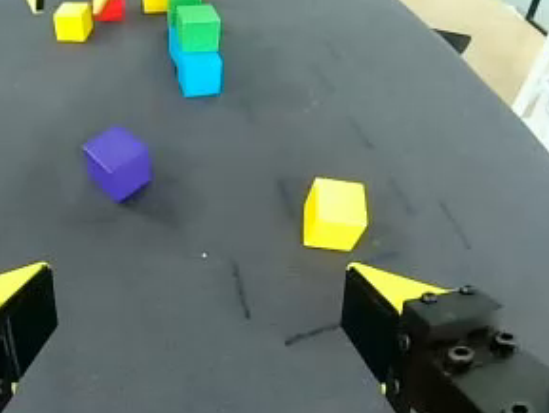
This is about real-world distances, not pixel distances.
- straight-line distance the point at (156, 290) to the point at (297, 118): 6.8 inches
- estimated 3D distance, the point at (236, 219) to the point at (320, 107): 5.2 inches
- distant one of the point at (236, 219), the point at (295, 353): the point at (236, 219)
